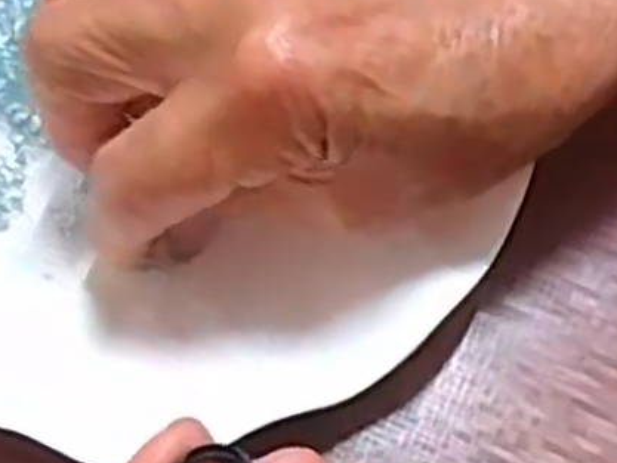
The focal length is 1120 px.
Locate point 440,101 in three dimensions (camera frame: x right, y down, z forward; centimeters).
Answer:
(2.5, -2.5, 21.5)

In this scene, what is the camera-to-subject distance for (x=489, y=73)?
0.715 ft

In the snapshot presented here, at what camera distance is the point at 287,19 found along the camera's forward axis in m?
0.203

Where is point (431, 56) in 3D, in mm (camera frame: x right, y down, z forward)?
(23, -33, 214)

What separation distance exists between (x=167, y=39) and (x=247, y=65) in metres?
0.025

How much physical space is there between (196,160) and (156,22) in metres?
0.030

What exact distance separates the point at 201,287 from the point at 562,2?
104mm

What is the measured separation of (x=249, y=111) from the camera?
204mm

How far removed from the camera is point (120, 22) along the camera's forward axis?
0.221m

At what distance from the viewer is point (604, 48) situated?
228 millimetres

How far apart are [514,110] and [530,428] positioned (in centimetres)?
85.1

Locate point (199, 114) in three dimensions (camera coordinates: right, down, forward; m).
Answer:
(-0.020, -0.022, 0.208)

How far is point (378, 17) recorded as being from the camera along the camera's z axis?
0.213m

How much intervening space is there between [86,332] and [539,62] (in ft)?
0.385

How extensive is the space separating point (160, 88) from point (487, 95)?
66 mm

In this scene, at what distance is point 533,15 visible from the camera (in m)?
0.223

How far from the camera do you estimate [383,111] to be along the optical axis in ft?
0.687

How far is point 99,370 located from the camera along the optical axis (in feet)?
0.818
